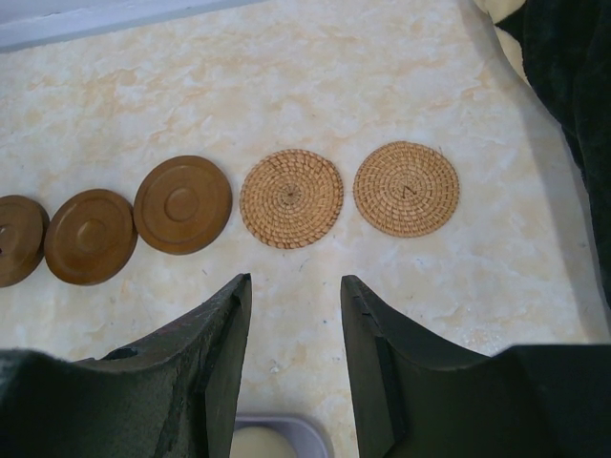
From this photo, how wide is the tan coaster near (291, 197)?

~105 mm

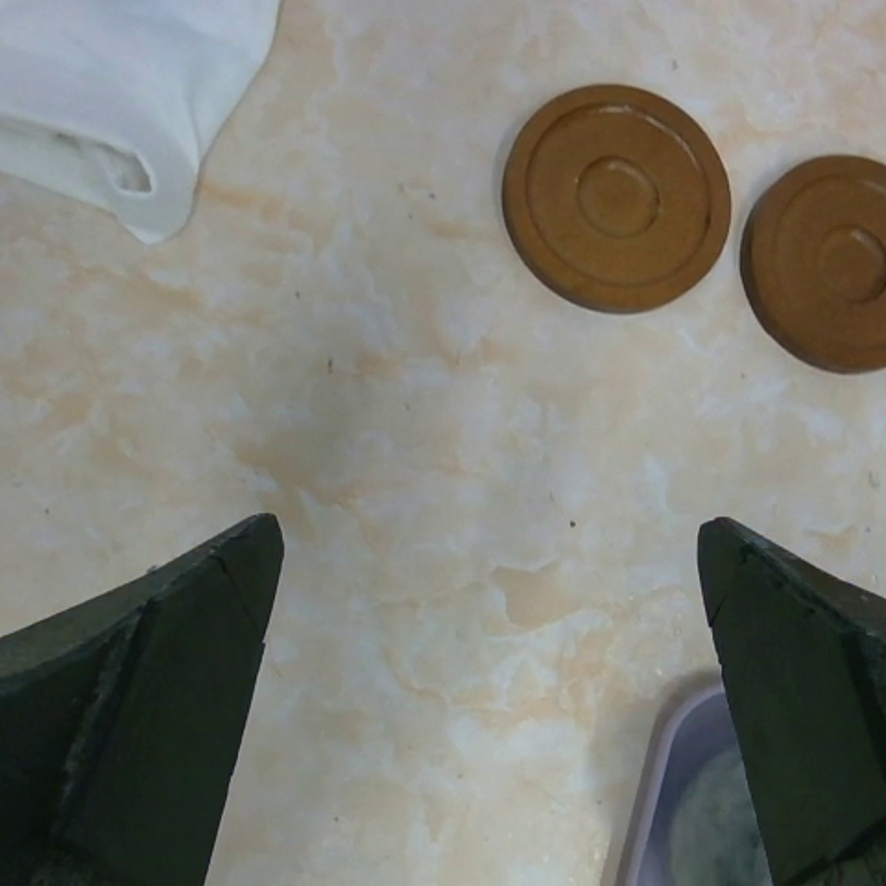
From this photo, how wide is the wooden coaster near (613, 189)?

~110 mm

